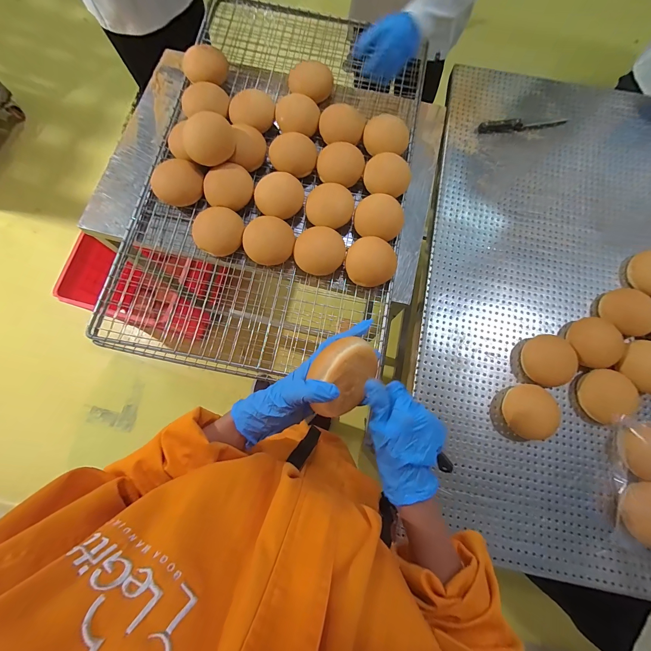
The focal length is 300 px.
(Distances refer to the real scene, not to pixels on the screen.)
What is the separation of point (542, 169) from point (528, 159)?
0.127ft

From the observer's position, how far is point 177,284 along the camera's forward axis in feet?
1.97

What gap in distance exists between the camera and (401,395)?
0.32m

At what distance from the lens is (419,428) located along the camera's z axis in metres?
0.30

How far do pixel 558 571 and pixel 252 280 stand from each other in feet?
2.43

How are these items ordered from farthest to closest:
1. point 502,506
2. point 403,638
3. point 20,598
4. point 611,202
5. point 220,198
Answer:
point 611,202 → point 220,198 → point 502,506 → point 403,638 → point 20,598

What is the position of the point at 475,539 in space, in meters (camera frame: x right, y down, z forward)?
(0.183, 0.259, 0.363)

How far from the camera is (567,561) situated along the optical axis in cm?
50.8

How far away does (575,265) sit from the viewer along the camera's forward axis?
2.129 ft

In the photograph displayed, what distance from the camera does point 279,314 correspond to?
1.931 ft

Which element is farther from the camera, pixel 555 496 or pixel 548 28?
pixel 548 28

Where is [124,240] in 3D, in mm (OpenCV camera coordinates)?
(-404, -172, 601)

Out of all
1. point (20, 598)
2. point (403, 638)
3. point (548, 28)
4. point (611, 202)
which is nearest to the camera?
point (20, 598)

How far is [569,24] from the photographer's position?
0.92m

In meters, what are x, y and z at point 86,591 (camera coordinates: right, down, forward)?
(-0.141, 0.157, 0.177)

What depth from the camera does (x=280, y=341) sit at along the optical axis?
57.4 cm

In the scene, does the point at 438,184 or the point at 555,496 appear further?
the point at 438,184

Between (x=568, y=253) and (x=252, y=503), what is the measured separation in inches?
30.68

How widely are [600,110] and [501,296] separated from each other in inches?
22.80

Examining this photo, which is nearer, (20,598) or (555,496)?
(20,598)

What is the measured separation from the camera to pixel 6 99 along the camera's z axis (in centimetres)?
153.7

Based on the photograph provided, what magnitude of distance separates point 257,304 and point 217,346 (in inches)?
4.33

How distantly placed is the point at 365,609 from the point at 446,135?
84.4cm
